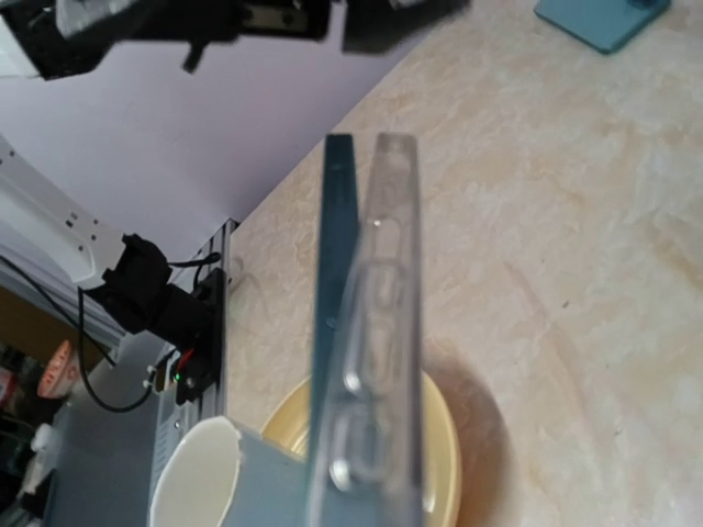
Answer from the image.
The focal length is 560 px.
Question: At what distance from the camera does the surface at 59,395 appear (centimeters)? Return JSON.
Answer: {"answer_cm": 93.3}

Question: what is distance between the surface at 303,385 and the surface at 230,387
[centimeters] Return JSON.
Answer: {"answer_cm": 16.4}

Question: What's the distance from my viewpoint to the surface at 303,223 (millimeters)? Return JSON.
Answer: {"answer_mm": 630}

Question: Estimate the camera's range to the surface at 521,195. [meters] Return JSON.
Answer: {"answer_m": 0.388}

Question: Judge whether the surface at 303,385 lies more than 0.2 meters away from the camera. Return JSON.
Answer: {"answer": true}

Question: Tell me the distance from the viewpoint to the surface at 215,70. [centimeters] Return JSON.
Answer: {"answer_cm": 70.1}

